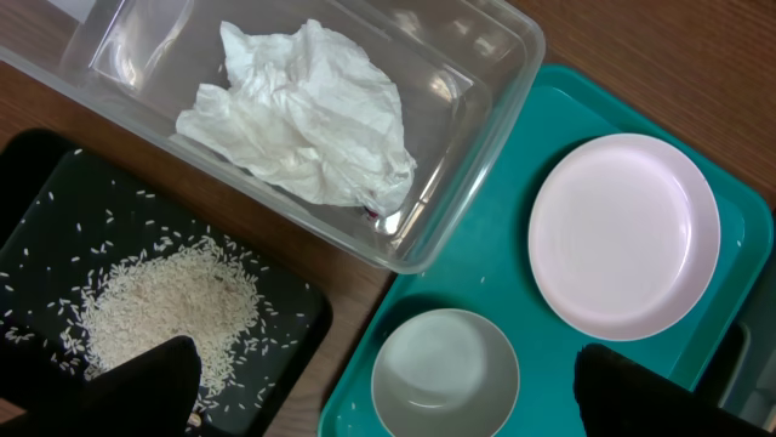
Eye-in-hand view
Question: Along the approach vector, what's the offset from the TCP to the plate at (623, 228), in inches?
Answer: About 10.3 inches, forward only.

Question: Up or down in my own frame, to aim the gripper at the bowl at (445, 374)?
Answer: It's down in the gripper's frame.

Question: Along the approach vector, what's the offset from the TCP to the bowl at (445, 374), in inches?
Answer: About 7.4 inches, forward only.

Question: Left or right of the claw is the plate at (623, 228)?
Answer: right

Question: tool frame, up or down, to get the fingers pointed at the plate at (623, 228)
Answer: Move the gripper down.

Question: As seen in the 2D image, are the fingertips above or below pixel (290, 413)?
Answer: In the 2D image, the fingertips are above pixel (290, 413).

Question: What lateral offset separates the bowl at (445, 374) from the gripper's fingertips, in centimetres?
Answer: Close to 5.2 centimetres to the right.

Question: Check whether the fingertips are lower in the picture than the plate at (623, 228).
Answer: Yes.

